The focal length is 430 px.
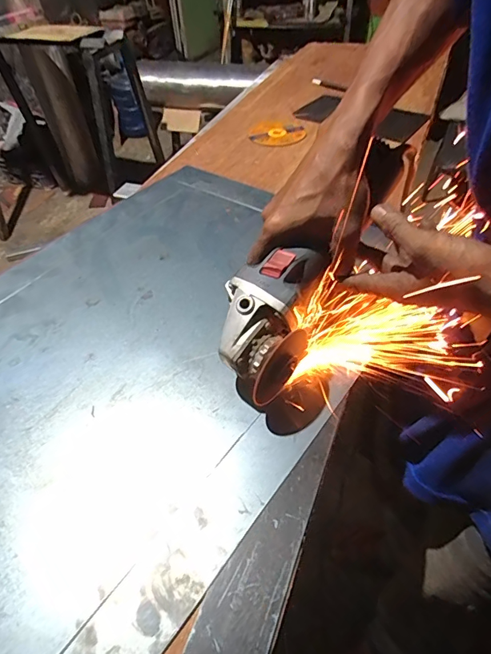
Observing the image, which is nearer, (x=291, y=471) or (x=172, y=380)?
(x=291, y=471)

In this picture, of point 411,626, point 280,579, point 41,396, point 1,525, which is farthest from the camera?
point 411,626

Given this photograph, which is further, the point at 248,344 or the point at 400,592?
the point at 400,592

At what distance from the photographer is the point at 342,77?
104.5 cm

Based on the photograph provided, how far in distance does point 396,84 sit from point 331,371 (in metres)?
0.255

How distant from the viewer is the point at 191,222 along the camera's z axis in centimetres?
59.5

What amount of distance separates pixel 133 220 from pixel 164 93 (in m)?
2.320

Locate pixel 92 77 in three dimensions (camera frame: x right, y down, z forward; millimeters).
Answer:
(-598, -975, 1683)

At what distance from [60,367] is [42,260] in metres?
0.190

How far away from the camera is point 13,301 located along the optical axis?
49.8cm

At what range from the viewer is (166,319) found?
18.09 inches

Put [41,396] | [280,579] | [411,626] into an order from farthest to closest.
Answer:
1. [411,626]
2. [41,396]
3. [280,579]

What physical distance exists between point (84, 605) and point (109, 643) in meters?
0.030

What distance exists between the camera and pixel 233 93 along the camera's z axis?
2.458 meters

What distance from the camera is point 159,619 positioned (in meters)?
0.276

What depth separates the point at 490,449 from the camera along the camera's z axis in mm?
378

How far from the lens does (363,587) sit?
1.069 m

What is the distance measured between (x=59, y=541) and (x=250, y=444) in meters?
0.158

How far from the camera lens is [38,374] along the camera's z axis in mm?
418

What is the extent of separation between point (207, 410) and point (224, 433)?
2.8cm

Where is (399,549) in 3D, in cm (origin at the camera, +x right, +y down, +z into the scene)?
(39.2, 56.5, 109.1)

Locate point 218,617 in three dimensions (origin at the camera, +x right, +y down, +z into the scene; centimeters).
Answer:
(-1.7, 18.6, 27.6)

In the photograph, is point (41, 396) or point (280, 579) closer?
point (280, 579)
